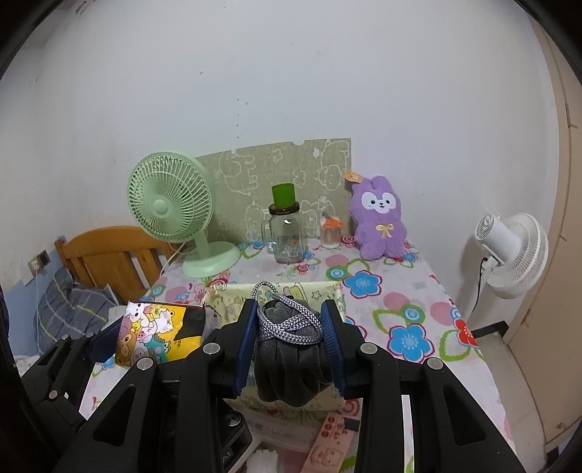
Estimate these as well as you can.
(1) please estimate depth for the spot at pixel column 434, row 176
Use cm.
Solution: 54.4 cm
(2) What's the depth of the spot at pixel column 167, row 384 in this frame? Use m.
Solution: 0.062 m
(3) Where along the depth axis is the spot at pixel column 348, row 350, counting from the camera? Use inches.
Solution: 3.0 in
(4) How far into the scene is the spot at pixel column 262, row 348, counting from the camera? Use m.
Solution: 0.098 m
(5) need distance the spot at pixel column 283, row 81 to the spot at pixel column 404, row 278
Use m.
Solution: 0.564 m
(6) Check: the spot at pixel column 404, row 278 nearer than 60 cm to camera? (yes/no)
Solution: Yes
